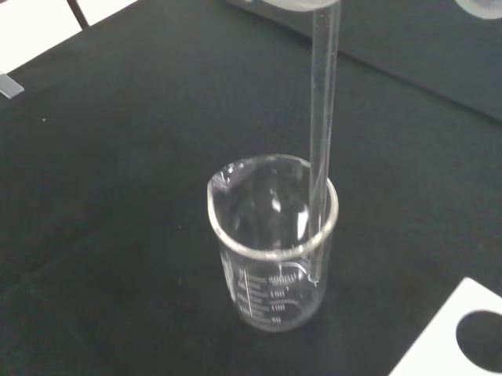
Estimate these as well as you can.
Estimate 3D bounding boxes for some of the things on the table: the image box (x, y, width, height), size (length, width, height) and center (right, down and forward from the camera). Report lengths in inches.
clear glass beaker: [208, 155, 130, 176], [2.6, 2.5, 3.8], [0.6, 1.5, 11.2] in

